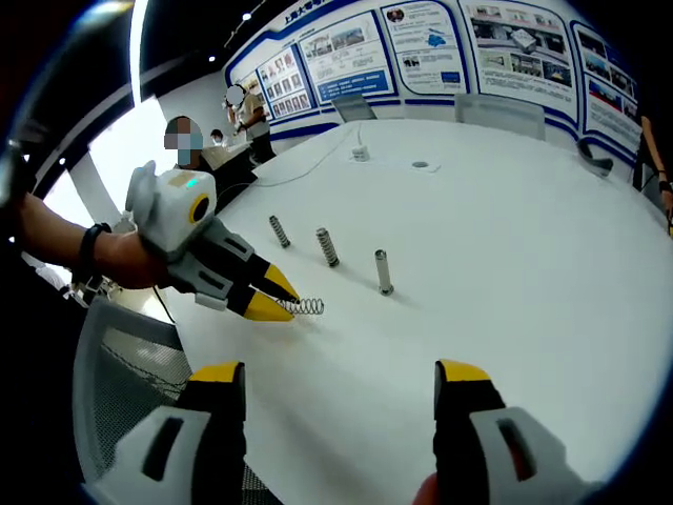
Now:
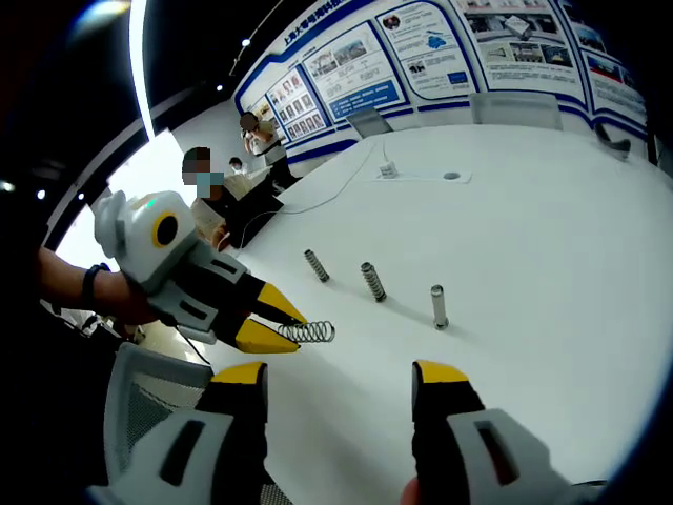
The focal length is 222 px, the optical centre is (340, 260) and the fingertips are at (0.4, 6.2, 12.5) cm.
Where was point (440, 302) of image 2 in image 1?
[384, 267]
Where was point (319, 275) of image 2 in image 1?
[281, 241]
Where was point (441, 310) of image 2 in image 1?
[385, 276]
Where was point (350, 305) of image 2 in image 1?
[307, 269]
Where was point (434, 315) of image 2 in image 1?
[379, 280]
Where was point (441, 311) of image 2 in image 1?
[385, 277]
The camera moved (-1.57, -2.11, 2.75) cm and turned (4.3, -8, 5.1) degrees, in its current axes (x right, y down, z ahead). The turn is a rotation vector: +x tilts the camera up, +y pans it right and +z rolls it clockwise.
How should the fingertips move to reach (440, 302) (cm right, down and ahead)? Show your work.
In image 1: (384, 267)
Lens distortion: too large to triangulate
Depth ≈ 18.1 cm
Right of the camera ≈ 8.8 cm
Down from the camera ≈ 3.7 cm
From the fingertips = (right, down, depth) - fingertips = (8.8, 3.7, 18.1) - (0.4, 6.2, 12.5) = (8.4, -2.5, 5.6) cm
Between the fingers? no
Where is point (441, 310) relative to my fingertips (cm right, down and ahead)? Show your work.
In image 1: (385, 276)
Lens distortion: too large to triangulate
Depth ≈ 18.9 cm
Right of the camera ≈ 9.4 cm
Down from the camera ≈ 4.7 cm
From the fingertips = (right, down, depth) - fingertips = (9.4, 4.7, 18.9) - (0.4, 6.2, 12.5) = (9.0, -1.5, 6.4) cm
Between the fingers? no
